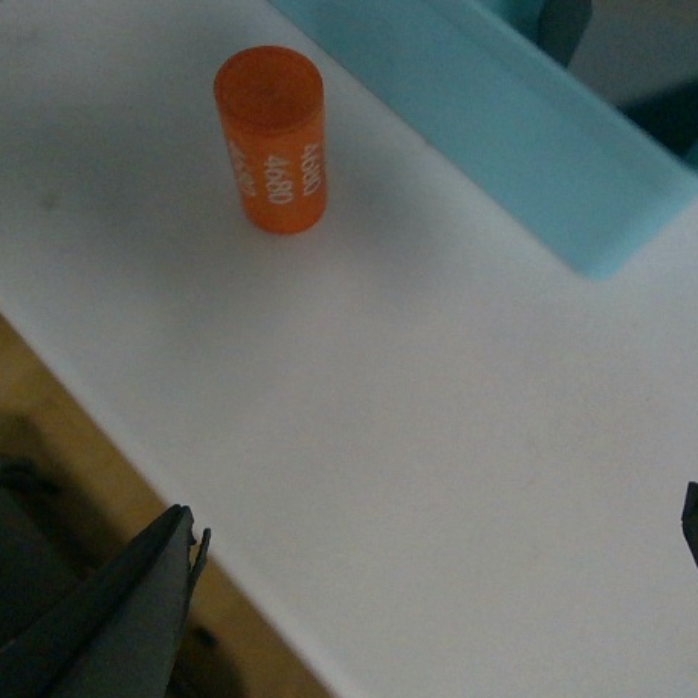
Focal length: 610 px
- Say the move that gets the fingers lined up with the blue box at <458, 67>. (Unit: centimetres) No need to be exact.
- right 3 centimeters and up 5 centimeters
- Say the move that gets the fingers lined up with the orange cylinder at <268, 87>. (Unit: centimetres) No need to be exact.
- left 5 centimeters and up 5 centimeters
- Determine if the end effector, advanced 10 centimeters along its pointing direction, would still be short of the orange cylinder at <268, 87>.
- yes
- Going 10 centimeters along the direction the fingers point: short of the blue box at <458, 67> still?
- yes
